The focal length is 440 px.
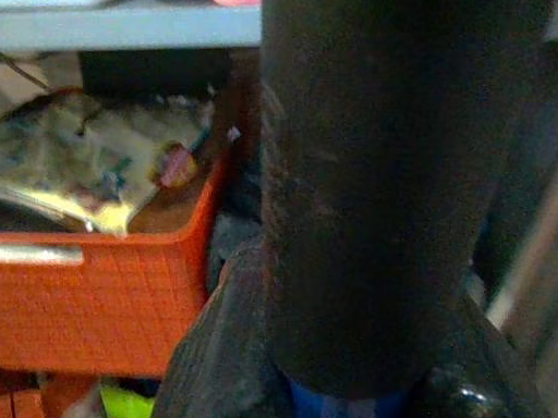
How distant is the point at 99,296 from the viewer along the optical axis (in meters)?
0.39

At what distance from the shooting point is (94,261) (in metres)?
0.36

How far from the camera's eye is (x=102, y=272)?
0.37 m

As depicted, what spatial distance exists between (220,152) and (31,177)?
187mm

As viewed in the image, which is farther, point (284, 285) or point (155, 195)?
point (155, 195)

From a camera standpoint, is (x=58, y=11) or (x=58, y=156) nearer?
(x=58, y=11)

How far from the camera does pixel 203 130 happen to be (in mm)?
497

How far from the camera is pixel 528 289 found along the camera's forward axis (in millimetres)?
399

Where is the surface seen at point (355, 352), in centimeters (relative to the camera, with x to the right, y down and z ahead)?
(1.0, 1.8, 5.4)

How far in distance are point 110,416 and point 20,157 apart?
1.235 ft

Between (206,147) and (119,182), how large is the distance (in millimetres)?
97

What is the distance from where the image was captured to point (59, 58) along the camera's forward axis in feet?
2.24

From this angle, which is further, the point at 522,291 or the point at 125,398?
the point at 125,398

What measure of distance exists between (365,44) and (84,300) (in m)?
0.41

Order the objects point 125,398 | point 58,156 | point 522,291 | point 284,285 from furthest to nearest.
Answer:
point 125,398 → point 58,156 → point 522,291 → point 284,285

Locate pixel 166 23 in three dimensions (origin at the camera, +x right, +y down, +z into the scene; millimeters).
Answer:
(-68, -113, 270)

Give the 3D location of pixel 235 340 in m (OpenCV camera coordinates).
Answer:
(-0.006, 0.018, 0.061)

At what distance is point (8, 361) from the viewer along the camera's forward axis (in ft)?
1.62

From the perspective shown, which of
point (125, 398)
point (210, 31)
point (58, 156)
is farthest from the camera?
point (125, 398)

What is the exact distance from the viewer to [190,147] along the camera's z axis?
0.48 meters

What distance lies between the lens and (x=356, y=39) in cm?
4.2

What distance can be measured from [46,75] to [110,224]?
422 mm

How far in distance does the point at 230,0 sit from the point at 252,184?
0.21 meters
